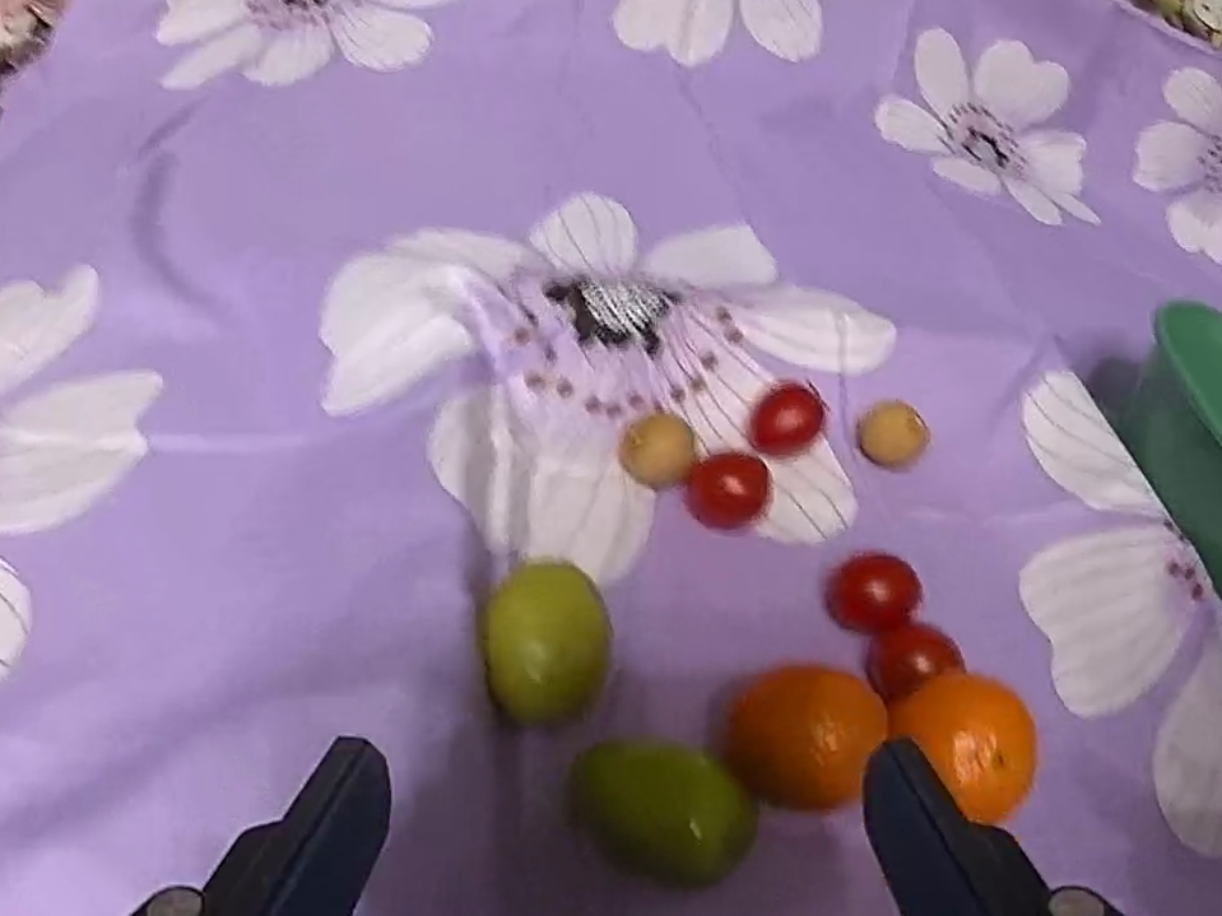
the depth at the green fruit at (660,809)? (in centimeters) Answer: roughly 17.0 centimeters
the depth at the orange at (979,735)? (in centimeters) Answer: roughly 18.3 centimeters
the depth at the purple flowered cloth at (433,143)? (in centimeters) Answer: roughly 39.7 centimeters
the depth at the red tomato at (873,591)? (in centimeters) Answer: roughly 23.4 centimeters
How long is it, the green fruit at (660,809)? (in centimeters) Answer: roughly 4.6 centimeters
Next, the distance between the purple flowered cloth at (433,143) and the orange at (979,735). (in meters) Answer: roughly 0.409 meters
